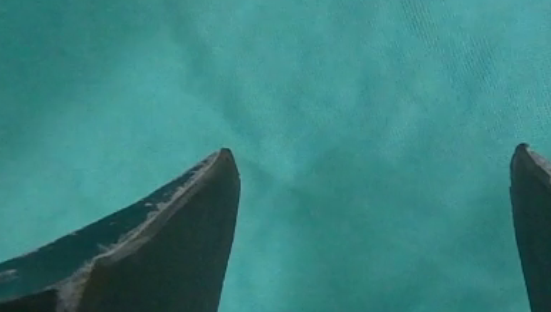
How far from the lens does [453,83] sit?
0.651 feet

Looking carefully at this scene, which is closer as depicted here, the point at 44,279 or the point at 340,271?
the point at 44,279

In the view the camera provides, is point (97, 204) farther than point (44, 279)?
Yes

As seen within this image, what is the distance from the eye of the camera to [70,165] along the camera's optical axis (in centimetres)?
21.7

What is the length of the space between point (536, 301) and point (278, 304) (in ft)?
0.319

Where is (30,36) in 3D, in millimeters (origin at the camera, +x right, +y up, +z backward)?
(-81, 41, -221)

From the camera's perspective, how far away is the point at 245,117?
0.209m

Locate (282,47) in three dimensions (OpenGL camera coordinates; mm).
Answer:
(3, 37, -208)

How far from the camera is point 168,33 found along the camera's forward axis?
21.4 centimetres

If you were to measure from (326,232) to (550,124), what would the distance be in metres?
0.082

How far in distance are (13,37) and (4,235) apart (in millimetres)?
66

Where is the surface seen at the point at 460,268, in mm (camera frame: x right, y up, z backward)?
(60, -36, -196)

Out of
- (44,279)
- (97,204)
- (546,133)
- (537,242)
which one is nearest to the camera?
(44,279)

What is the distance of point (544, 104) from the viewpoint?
0.635 ft

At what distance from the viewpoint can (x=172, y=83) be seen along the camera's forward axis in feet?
0.699

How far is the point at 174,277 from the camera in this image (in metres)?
0.110

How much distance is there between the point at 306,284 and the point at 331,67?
0.071 metres

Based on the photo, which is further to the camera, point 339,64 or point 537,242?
point 339,64

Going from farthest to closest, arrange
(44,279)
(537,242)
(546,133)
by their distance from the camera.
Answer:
(546,133), (537,242), (44,279)

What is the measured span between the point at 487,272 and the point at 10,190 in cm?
15.8

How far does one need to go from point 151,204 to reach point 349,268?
103 mm

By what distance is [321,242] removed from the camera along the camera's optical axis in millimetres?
204

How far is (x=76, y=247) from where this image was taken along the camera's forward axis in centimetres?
9.6
